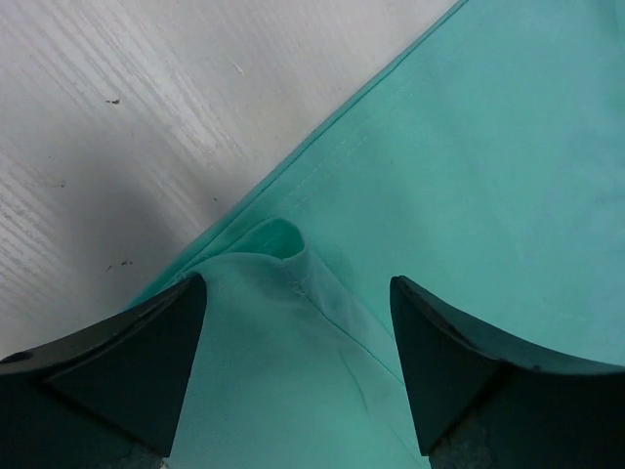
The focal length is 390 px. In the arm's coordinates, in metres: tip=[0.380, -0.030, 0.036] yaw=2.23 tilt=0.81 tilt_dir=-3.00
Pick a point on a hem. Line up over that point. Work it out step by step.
Hem: pixel (283, 240)
Going straight down, the gripper lands at: (278, 269)
Error right in the picture: about 0.002 m
Error up in the picture: about 0.012 m
Picture right, in the arm's axes = (cos(yaw), sin(yaw)) = (cos(2.23), sin(2.23)) = (-0.612, 0.790)
Picture up, in the arm's axes = (-sin(yaw), cos(yaw)) = (-0.790, -0.612)
Move = error right * picture right + error up * picture up = 0.002 * (-0.612, 0.790) + 0.012 * (-0.790, -0.612) = (-0.011, -0.006) m
New position = tip + move = (0.380, -0.030) + (-0.011, -0.006) = (0.369, -0.036) m
Length of the move = sqrt((-0.011)^2 + (-0.006)^2) = 0.013 m
Lined up already (within 0.02 m)? 0.013 < 0.02, so yes
